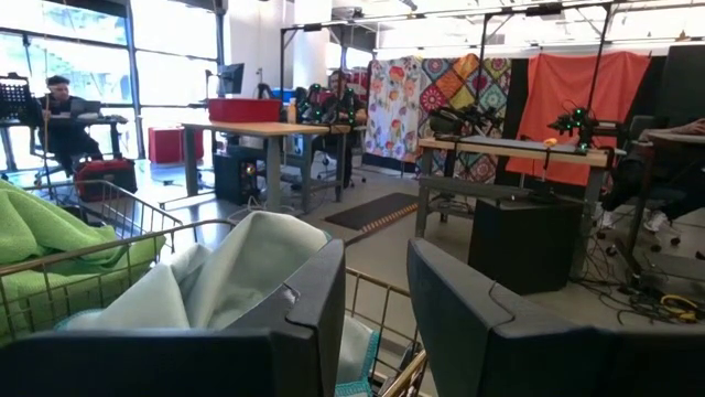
The blue towels located at <220, 275> — depth? -> about 0.26 meters
Give me the direct distance from the blue towels located at <220, 275> to the spot at <83, 15>. -> about 5.29 meters
From this vantage point, how far off is the spot at <60, 30>? -> about 3.93 meters
What distance separates the spot at <542, 94> from the camera? -> about 4.42 meters
At what distance from the camera does the spot at <333, 129> appear? -> about 3.52 meters
I'm trying to tell which is farther from the camera, the spot at <159, 81> or the spot at <366, 244>. -> the spot at <159, 81>
Distance of the spot at <83, 15> from camera < 2 meters? Write 1 for yes and 0 for no. -> 0
From the viewpoint of this shot, is the spot at <249, 142> under 5.8 meters away? Write 1 for yes and 0 for no. -> 1
